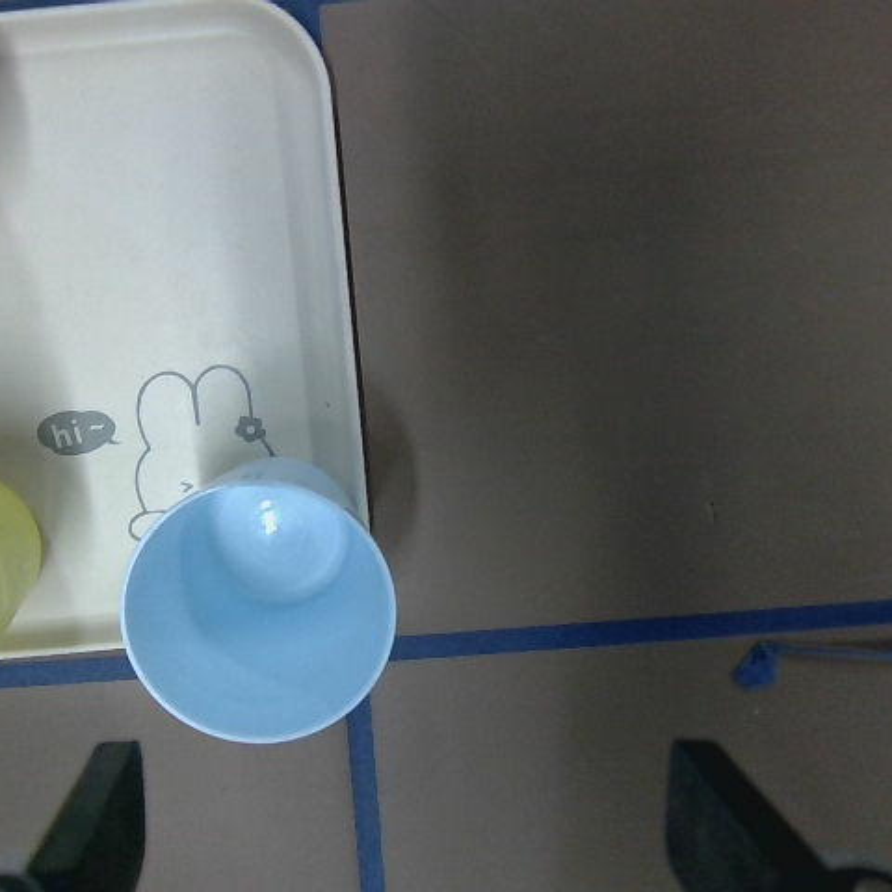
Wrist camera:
<question>If the gripper moved a little to the right in this view, would it get closer to the blue cup @ x=257, y=590?</question>
<answer>No.</answer>
<question>If the camera had to face away from the bunny drawing @ x=199, y=422, which way would it rotate, left or right?</question>
<answer>Right.</answer>
<question>If a waterline drawn on the image rose steadily from its bottom edge, which of the blue cup @ x=257, y=590 or the bunny drawing @ x=199, y=422 would it reach first?</question>
<answer>The blue cup.</answer>
<question>If the photo were mistakenly rotated 180 degrees and then flipped left-to-right, which side of centre would the blue cup @ x=257, y=590 be on, left or right?</question>
<answer>Left.</answer>
<question>If you covered the half of the photo that does show the bunny drawing @ x=199, y=422, which half would stay visible, right or left?</question>
<answer>Right.</answer>
